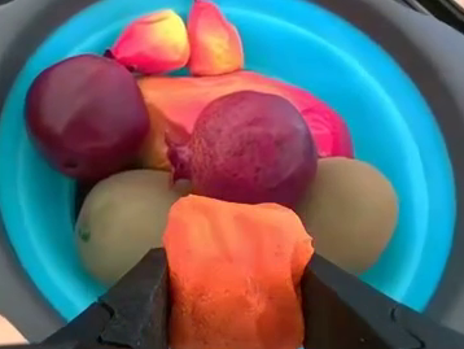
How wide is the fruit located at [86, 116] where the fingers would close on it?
Something like 4.3 cm.

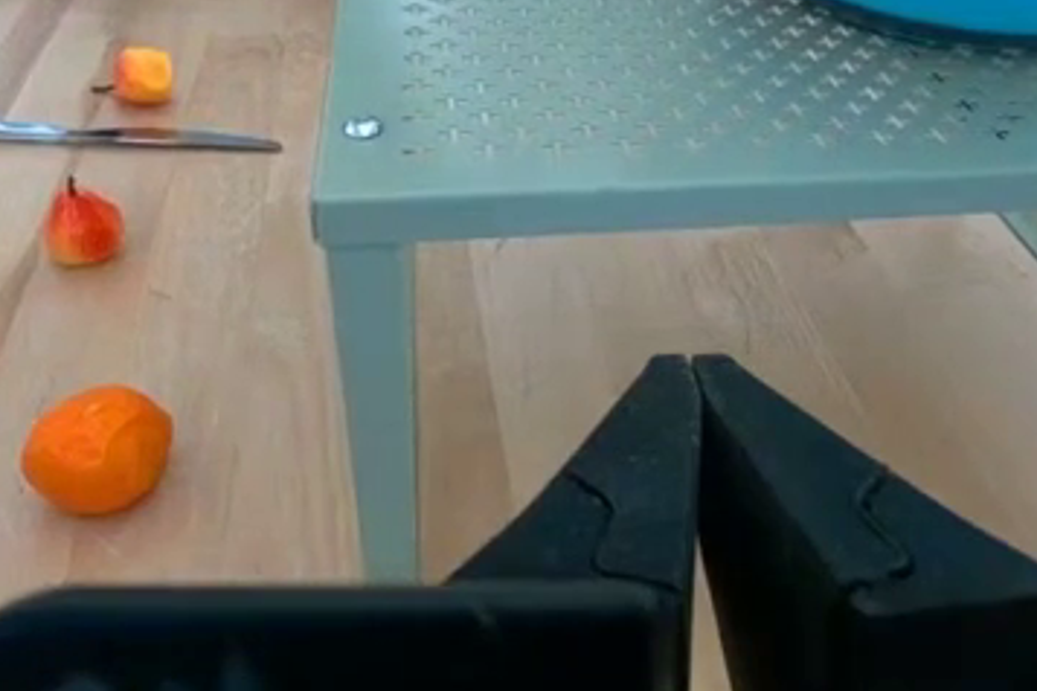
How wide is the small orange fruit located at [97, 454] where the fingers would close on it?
Something like 4.2 cm.

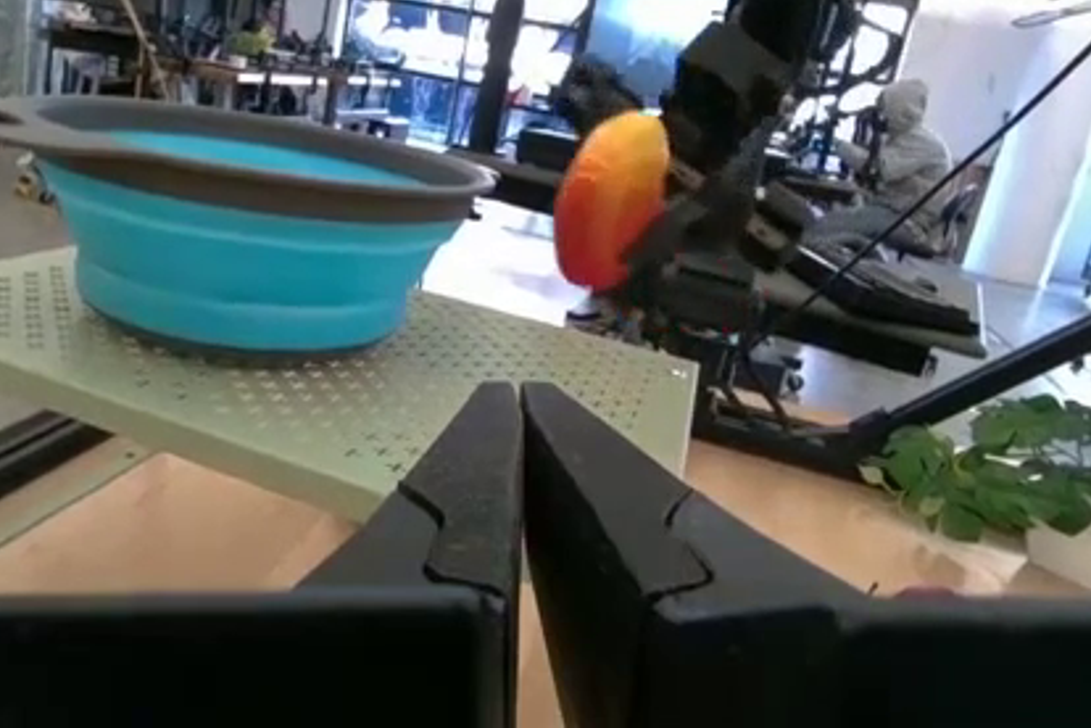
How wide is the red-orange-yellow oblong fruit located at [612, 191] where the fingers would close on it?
Something like 5.5 cm.

